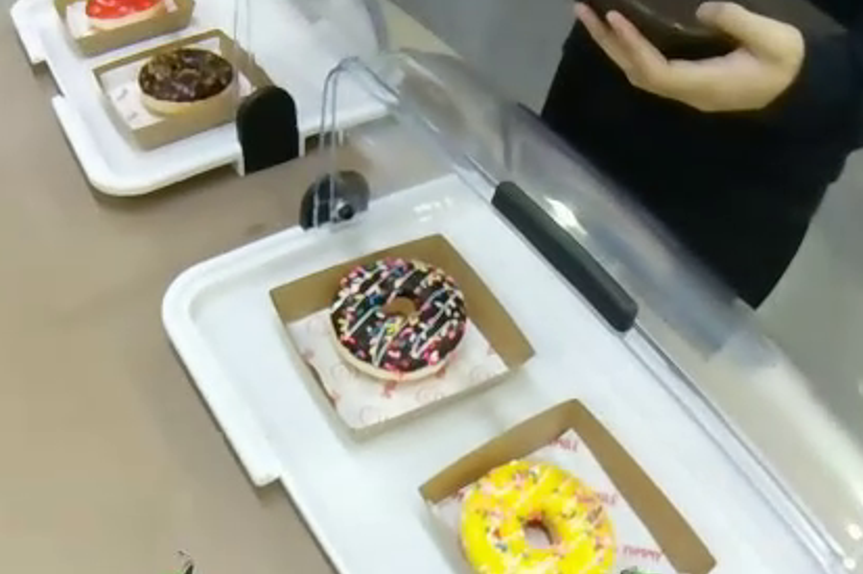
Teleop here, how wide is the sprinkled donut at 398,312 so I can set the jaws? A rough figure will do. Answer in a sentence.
Width-wise, the sprinkled donut at 398,312 comes in at 4 in.
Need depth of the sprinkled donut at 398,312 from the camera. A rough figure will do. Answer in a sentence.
The z-distance from the camera to the sprinkled donut at 398,312 is 20 in.
